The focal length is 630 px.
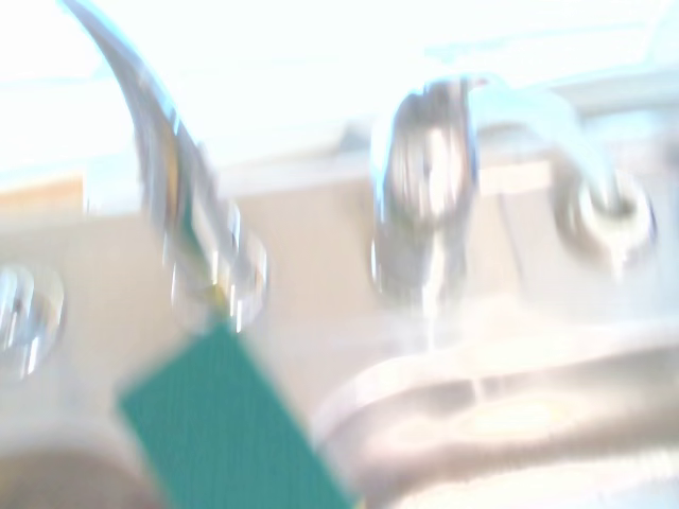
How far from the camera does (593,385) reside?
15.06 inches

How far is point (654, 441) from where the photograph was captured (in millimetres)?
366

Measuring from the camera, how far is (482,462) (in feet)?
1.192

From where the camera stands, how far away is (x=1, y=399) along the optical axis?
409mm
